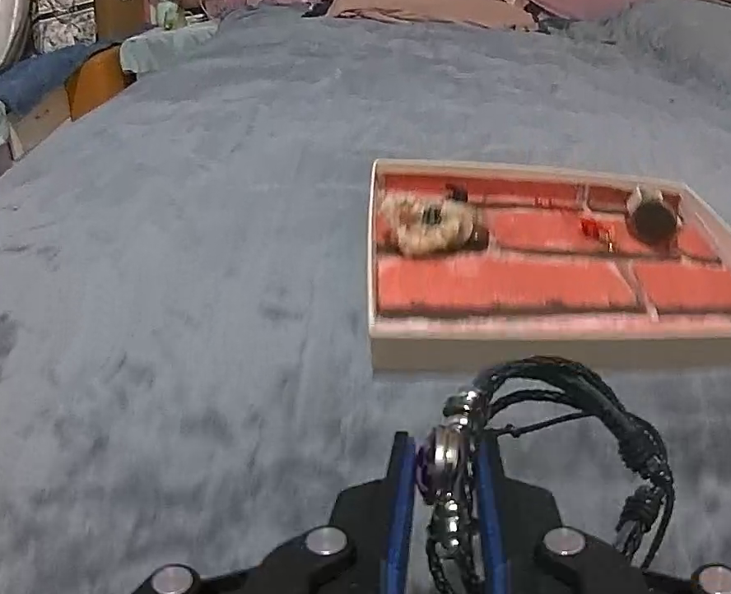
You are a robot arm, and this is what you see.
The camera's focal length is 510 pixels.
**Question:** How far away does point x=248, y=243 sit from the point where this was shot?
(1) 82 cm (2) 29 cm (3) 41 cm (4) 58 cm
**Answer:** 3

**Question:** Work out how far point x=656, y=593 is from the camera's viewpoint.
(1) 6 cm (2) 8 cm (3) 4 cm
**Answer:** 1

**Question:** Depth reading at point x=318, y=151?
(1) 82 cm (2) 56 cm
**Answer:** 2

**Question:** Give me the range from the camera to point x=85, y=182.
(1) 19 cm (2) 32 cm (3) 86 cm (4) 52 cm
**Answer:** 4

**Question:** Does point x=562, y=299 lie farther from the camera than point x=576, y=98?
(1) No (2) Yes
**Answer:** 1

